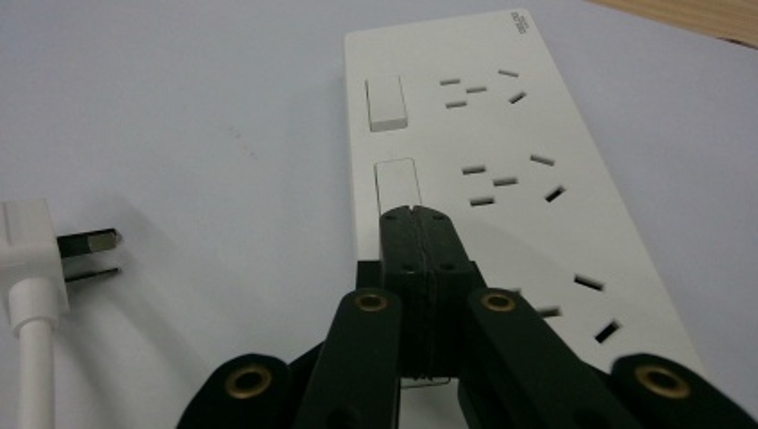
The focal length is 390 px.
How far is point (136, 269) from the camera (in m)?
0.153
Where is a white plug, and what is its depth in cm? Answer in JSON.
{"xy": [31, 245], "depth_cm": 12.2}
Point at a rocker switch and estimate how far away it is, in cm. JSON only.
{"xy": [399, 183], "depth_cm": 13.2}
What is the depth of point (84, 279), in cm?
15.3
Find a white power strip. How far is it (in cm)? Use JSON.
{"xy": [499, 152], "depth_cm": 13.4}
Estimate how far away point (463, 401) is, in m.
0.075
